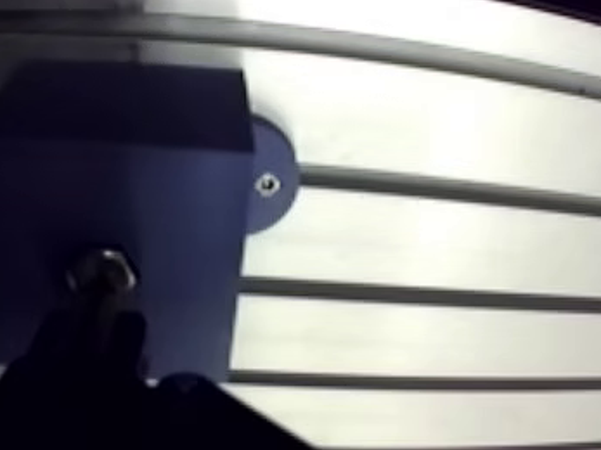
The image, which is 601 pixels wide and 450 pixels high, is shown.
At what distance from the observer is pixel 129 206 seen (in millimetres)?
161

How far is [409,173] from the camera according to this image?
24.3 centimetres

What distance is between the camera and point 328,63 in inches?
8.65

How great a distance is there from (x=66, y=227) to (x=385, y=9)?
125mm

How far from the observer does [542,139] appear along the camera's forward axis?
0.796 ft

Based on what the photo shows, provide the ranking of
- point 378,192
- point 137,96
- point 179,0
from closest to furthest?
1. point 137,96
2. point 179,0
3. point 378,192

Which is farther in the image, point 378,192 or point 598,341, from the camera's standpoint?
point 598,341

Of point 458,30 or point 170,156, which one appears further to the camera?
point 458,30

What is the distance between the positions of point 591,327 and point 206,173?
0.728ft

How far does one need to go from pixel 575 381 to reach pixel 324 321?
5.85 inches

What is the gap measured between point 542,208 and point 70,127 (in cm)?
18.9

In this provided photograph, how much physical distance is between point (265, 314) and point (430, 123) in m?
0.102

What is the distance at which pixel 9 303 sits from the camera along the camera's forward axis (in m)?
0.171

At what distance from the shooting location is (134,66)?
208 mm

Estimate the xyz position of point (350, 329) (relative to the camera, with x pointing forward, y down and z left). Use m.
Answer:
(0.279, 0.044, -0.022)

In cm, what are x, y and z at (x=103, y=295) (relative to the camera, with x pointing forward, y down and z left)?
(16.6, 1.8, 5.1)

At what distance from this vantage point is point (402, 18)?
21.5 centimetres

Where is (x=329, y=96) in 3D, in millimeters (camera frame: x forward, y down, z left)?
(225, -44, -10)

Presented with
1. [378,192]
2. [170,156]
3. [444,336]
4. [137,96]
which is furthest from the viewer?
[444,336]

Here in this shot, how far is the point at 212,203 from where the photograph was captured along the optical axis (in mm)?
163

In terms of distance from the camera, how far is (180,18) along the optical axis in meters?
0.211

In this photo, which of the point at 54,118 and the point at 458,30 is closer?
the point at 54,118

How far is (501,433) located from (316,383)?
111 millimetres
